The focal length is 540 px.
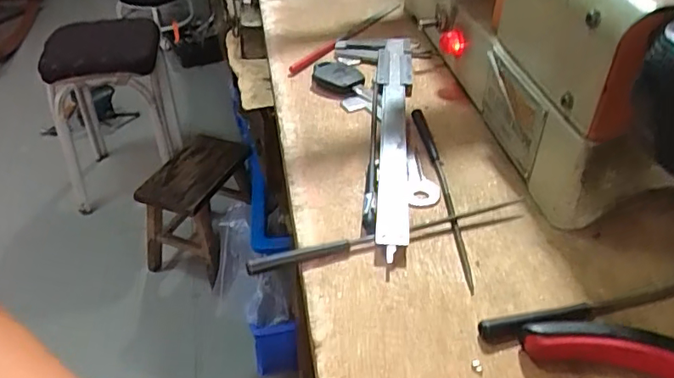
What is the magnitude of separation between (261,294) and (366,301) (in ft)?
2.614

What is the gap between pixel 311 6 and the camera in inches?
18.80

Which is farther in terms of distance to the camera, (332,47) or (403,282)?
(332,47)

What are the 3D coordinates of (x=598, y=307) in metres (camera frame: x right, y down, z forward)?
(0.107, 0.048, 0.221)

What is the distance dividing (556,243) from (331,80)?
178mm

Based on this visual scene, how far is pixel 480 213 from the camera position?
10.40 inches

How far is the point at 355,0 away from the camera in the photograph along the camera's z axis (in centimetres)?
50.8

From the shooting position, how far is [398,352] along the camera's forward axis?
0.209 meters

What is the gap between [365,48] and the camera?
15.83 inches

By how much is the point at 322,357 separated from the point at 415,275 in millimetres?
58

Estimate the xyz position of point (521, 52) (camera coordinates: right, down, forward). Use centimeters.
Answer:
(11.4, -8.5, 33.4)

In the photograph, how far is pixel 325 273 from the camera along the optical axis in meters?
0.239

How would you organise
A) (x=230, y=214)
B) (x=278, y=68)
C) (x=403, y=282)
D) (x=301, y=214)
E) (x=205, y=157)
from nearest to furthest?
(x=403, y=282) < (x=301, y=214) < (x=278, y=68) < (x=230, y=214) < (x=205, y=157)

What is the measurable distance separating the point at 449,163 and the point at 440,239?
0.061 meters

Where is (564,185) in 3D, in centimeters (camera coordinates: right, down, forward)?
(10.6, -0.2, 25.2)

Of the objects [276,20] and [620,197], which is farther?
[276,20]

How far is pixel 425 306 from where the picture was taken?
0.226 meters

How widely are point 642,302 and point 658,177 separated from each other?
58mm

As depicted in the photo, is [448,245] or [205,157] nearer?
[448,245]

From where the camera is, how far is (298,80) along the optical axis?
37.3cm

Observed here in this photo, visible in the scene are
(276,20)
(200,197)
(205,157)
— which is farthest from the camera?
(205,157)

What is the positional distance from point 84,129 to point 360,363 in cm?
180.9

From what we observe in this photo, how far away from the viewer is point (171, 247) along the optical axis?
1317mm
